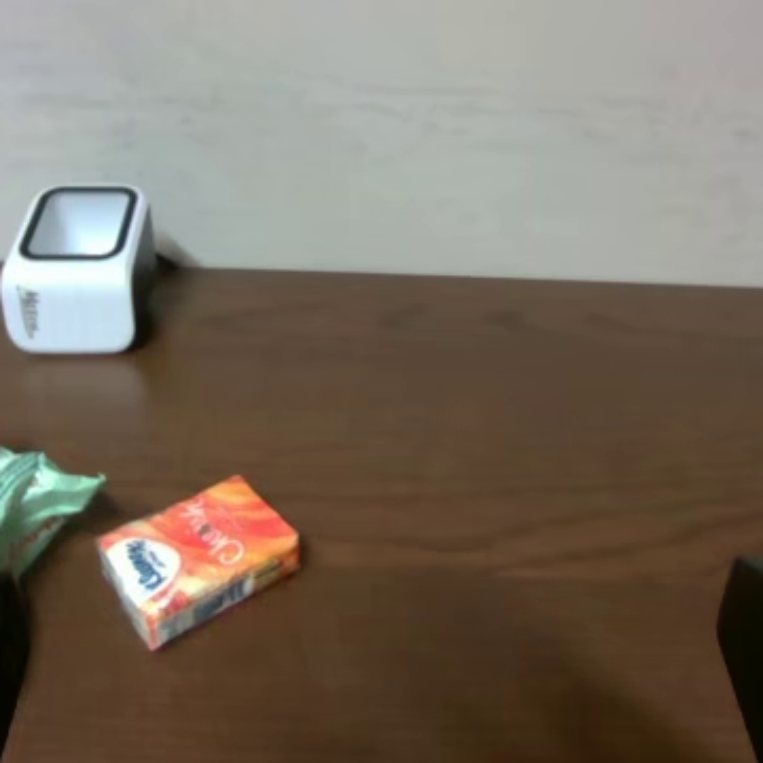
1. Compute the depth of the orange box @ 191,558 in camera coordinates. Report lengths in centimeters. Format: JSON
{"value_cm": 28.5}
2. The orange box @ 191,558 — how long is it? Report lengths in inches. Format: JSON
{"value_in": 2.9}
